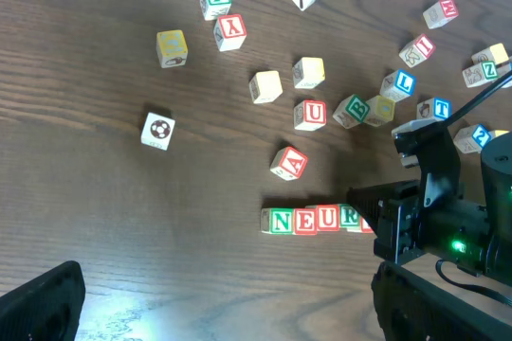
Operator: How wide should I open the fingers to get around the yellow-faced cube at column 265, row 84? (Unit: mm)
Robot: 39
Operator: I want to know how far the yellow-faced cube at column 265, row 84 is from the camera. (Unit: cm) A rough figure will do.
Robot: 38
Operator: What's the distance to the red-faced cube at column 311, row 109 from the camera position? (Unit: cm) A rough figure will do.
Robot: 39
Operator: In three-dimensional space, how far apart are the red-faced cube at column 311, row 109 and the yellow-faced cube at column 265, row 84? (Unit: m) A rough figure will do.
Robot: 0.07
